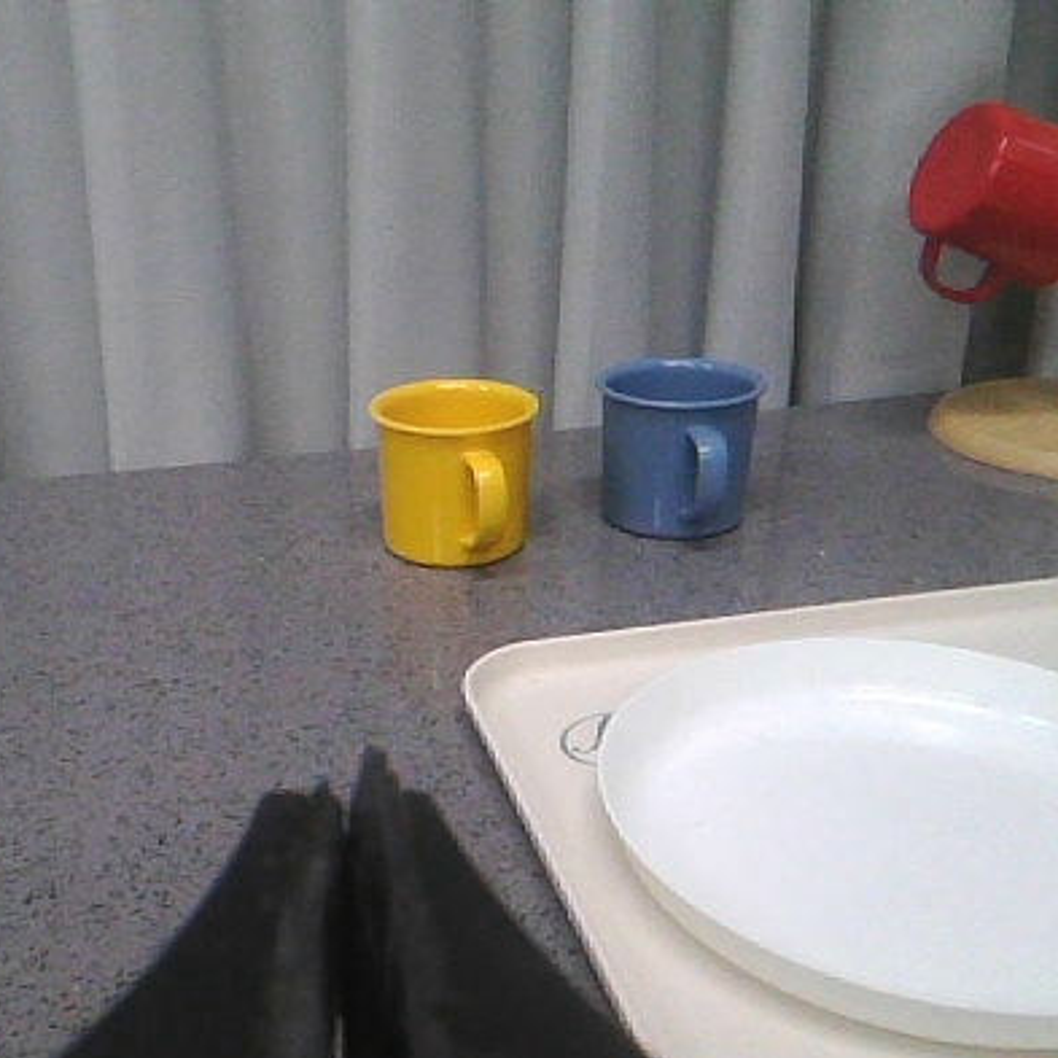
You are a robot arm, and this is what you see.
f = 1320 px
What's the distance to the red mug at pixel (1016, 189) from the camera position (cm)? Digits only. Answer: 61.5
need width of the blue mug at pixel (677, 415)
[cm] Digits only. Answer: 6.5
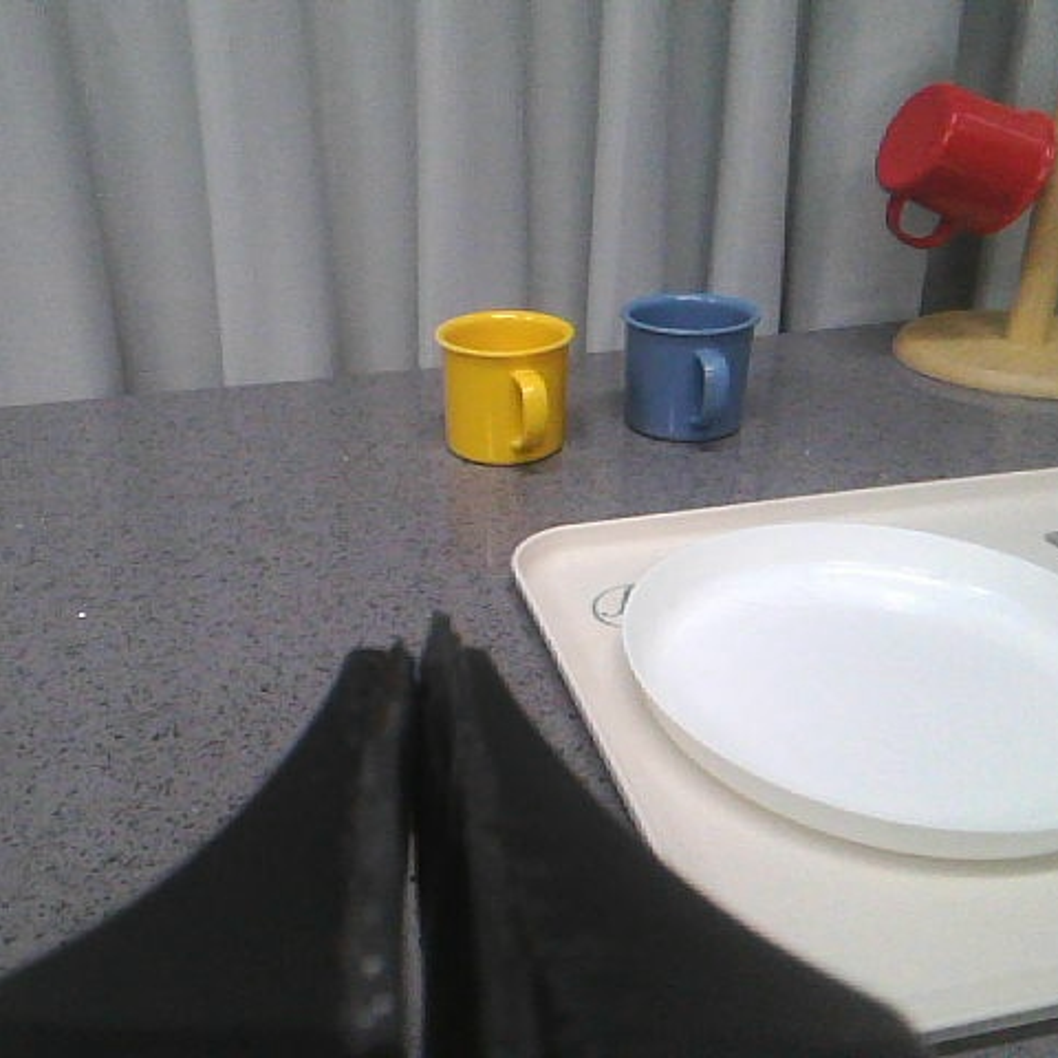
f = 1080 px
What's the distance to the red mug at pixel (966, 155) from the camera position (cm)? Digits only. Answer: 61.5
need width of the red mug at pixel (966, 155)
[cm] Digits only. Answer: 9.2
